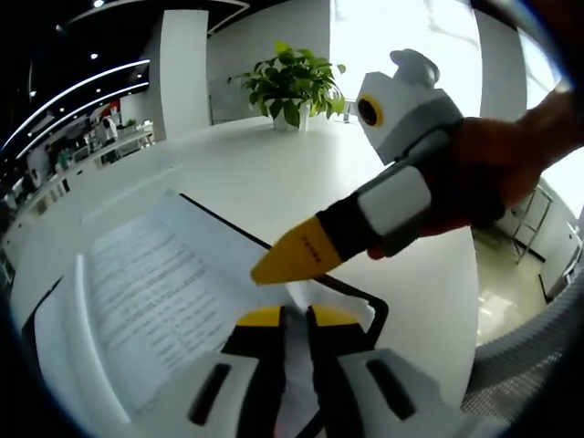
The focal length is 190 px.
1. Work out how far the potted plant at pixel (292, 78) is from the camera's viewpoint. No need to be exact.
50 centimeters
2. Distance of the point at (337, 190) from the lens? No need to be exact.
28 centimeters
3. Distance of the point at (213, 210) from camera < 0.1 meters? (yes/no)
no
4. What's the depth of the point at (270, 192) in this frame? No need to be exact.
27 centimeters
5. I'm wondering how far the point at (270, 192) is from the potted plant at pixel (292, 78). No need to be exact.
48 centimeters
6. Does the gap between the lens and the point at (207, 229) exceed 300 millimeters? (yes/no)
no
